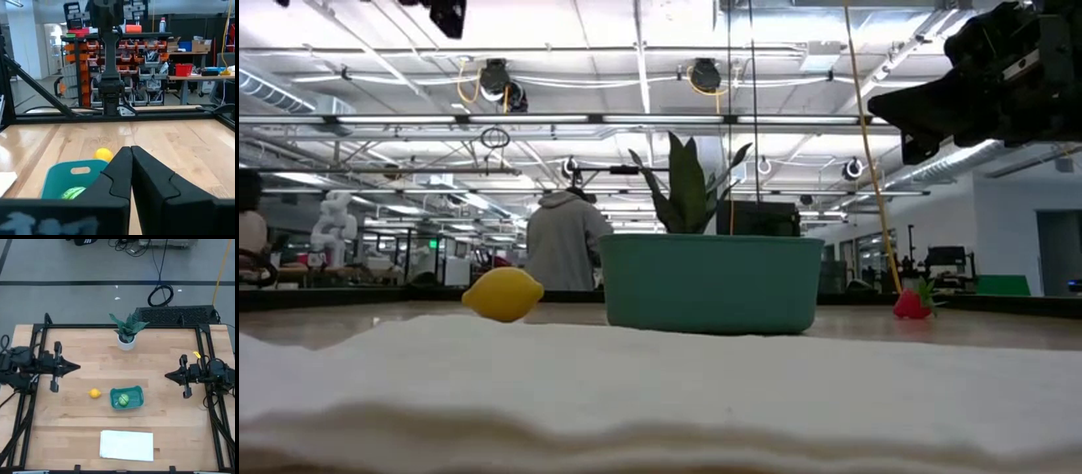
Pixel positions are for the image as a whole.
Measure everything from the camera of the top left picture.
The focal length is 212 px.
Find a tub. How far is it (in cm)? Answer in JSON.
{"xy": [70, 177], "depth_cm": 36.5}
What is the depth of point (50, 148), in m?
0.54
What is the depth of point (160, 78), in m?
2.08
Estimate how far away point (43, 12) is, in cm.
449.8
